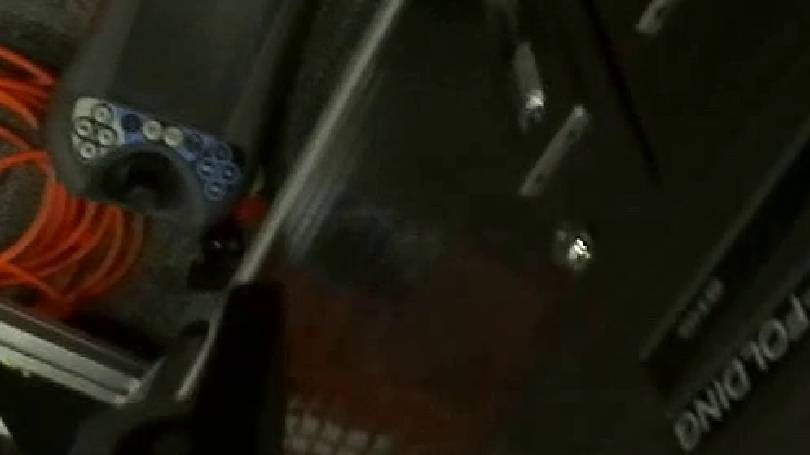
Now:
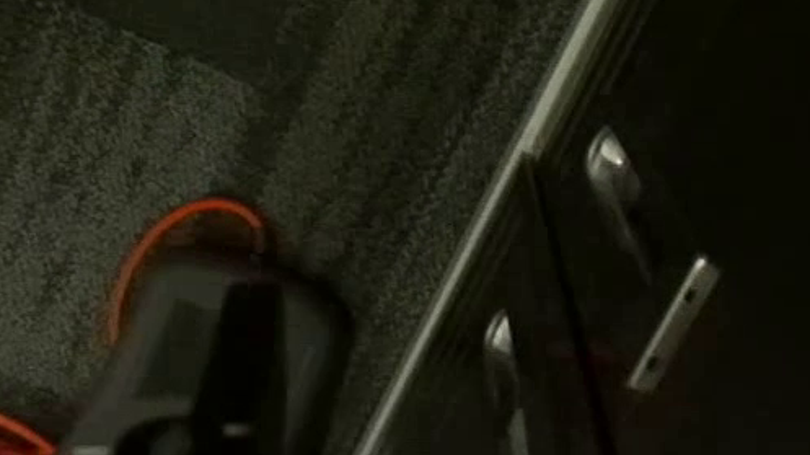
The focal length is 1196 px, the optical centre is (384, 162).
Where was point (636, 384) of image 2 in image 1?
[645, 28]
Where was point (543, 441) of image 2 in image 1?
[554, 74]
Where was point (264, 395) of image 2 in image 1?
on the gripper
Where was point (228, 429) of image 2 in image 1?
on the gripper
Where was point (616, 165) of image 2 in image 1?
out of view
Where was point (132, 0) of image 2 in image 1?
out of view
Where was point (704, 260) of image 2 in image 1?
out of view
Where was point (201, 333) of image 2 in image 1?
out of view
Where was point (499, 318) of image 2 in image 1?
out of view
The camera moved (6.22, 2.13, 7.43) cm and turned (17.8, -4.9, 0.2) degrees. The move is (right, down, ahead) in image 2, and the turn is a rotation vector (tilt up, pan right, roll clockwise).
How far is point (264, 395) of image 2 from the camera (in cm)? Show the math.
Same point in image 1: it moves with the camera, so can't triangulate
Depth ~ 12.9 cm
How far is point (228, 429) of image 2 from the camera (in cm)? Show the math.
Same point in image 1: it moves with the camera, so can't triangulate
Depth ~ 12.1 cm
